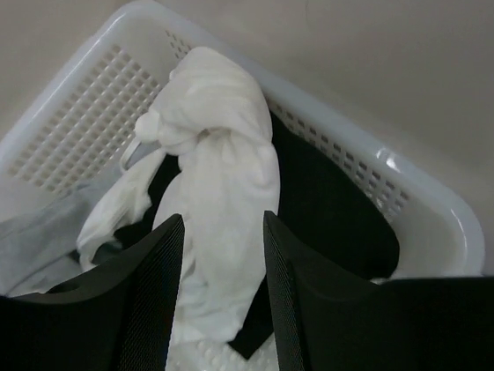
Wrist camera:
Question: how far to the fabric seen at (208, 119) from the fingertips
Use centimeters. Return JSON.
Answer: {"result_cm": 8.4}

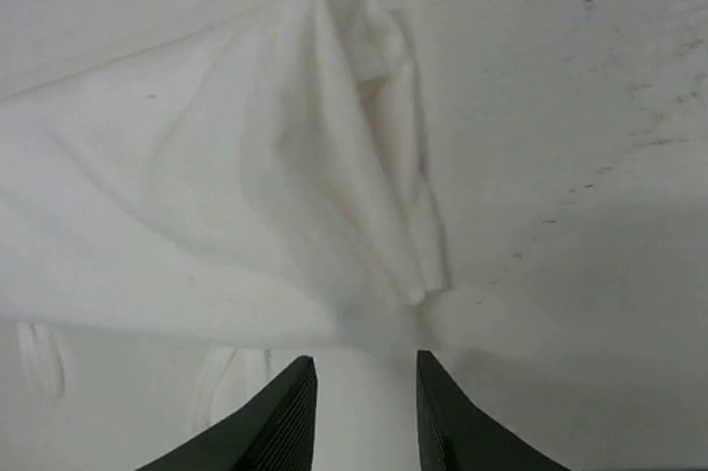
Question: how far to the fabric seen at (58, 203) from the fingertips
Use centimeters. Return JSON.
Answer: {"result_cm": 19.7}

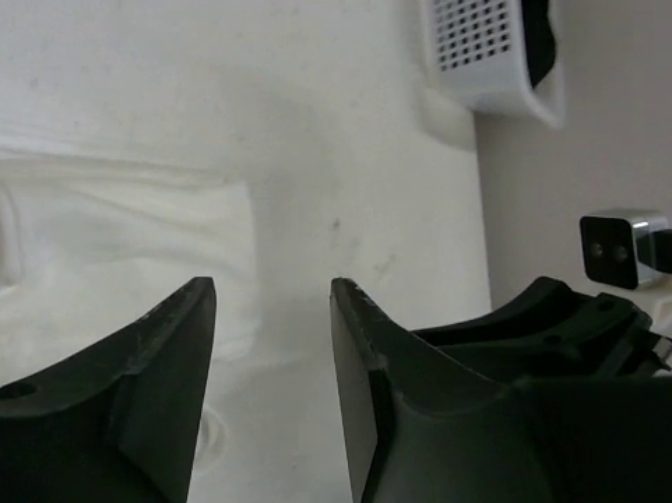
Question: how far to the fabric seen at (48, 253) from the fingertips
Use centimeters. Return JSON.
Answer: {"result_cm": 12.2}

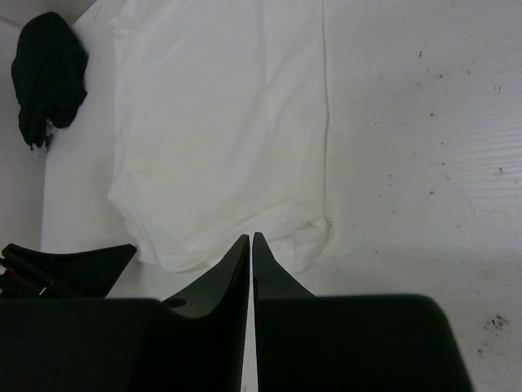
Question: how far to the fabric seen at (222, 110) from the fingertips
Use centimeters. Return JSON.
Answer: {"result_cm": 19.5}

